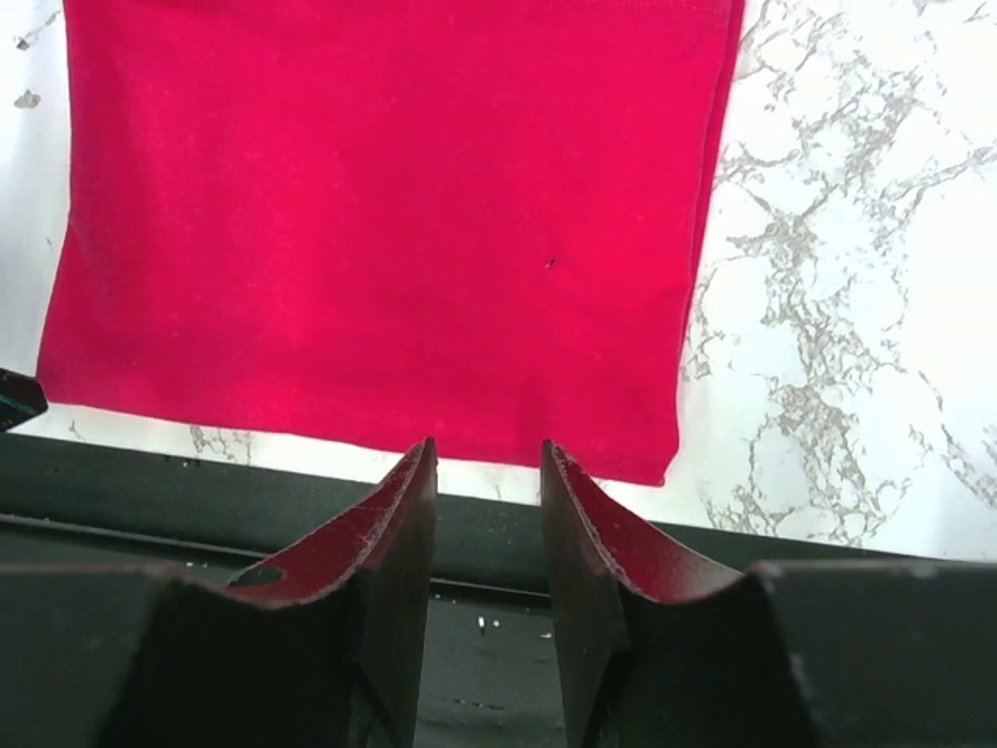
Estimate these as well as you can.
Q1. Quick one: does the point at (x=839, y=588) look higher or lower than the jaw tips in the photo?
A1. Lower.

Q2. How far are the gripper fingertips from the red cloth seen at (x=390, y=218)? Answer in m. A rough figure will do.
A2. About 0.13 m.

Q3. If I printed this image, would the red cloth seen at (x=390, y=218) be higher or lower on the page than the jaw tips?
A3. Higher.

